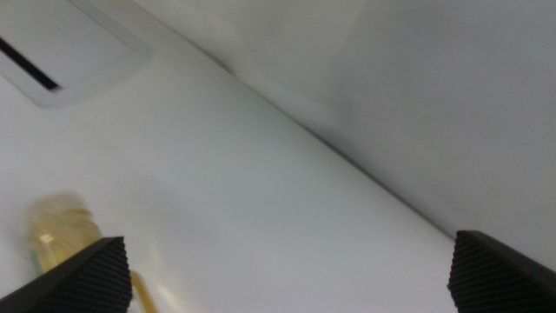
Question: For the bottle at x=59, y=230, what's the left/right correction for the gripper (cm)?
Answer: Roughly 16.4 centimeters left.

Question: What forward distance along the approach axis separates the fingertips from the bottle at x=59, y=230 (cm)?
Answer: Approximately 14.8 centimeters.

